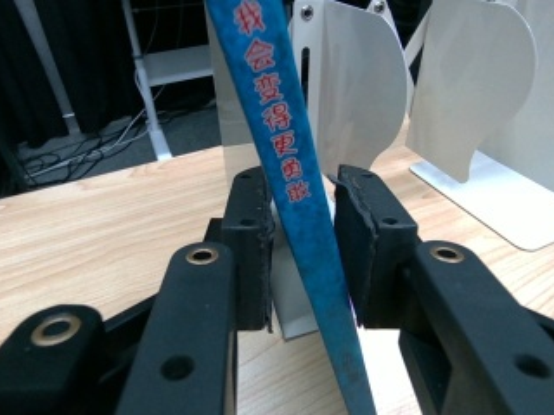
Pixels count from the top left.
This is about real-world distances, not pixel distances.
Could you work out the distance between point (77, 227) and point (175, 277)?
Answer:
Somewhere around 29.1 centimetres.
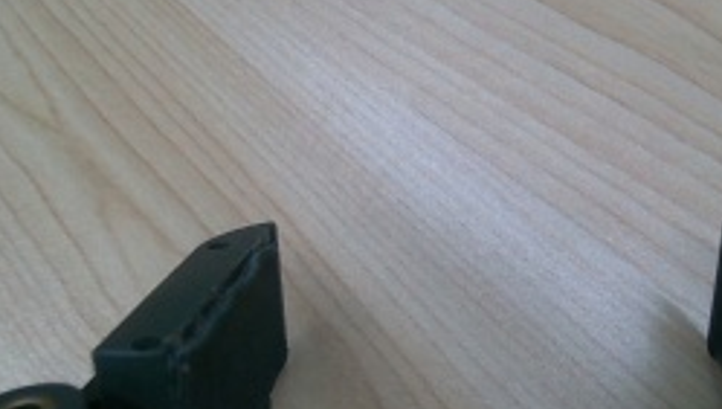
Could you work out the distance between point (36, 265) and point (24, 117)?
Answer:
Somewhere around 3.6 centimetres.
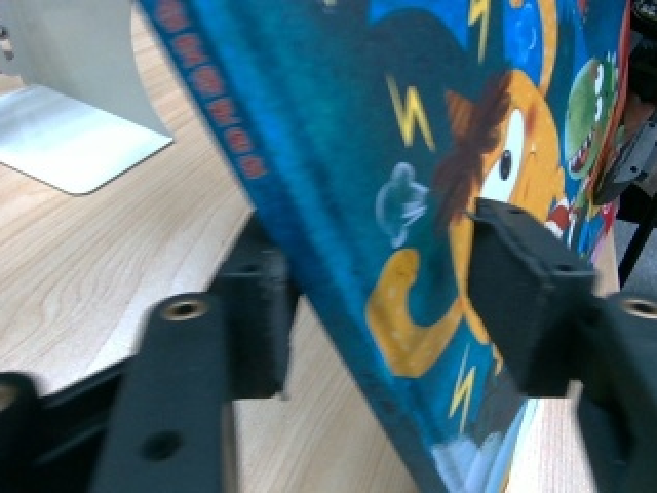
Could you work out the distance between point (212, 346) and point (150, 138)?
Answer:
Somewhere around 29.9 centimetres.
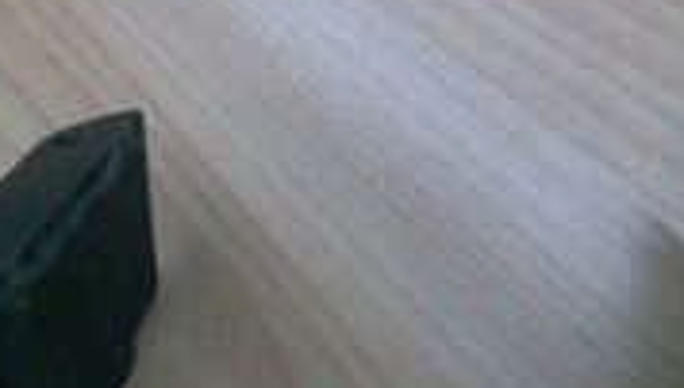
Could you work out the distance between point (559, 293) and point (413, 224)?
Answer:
Somewhere around 2.0 centimetres.
